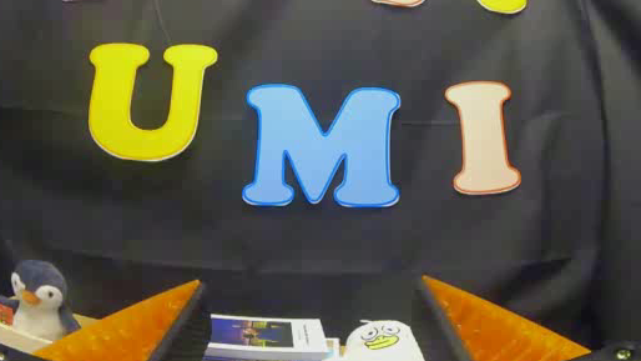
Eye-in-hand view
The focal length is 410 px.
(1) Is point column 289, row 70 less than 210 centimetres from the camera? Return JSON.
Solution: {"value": true}
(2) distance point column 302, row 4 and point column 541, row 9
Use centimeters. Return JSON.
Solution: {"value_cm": 69.4}
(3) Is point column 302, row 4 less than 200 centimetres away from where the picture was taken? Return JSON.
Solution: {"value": true}
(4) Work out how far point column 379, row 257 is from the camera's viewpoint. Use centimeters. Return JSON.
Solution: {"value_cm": 96.2}
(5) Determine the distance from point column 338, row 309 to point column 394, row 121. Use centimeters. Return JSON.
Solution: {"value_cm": 54.0}
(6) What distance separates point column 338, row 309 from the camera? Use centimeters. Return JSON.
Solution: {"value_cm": 95.4}
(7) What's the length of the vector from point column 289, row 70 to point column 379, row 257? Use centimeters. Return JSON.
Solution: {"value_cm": 56.7}
